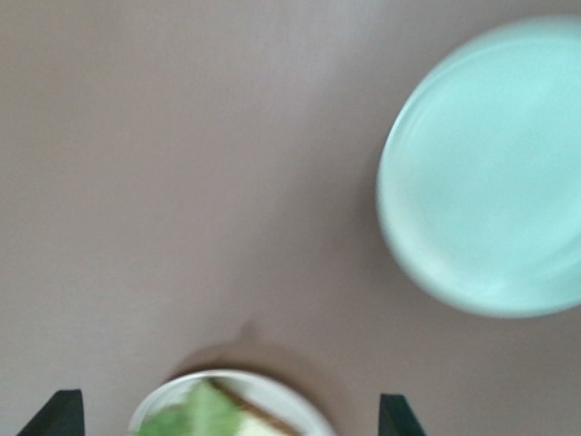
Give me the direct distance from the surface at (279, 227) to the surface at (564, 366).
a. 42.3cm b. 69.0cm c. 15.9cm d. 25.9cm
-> d
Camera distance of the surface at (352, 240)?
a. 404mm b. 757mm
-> a
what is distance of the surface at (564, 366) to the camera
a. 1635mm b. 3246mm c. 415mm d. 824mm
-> c
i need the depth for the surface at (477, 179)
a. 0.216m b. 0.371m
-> b
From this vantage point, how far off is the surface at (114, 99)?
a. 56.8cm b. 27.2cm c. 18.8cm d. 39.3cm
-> d
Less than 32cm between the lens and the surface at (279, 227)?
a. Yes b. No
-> b
